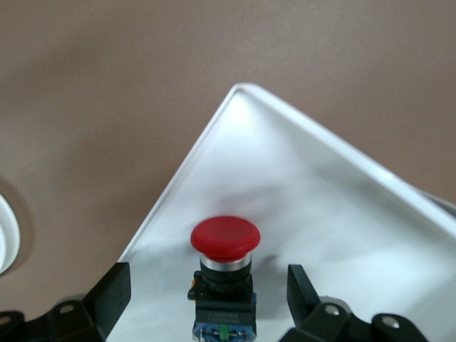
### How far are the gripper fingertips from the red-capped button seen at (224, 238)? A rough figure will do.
0.03 meters

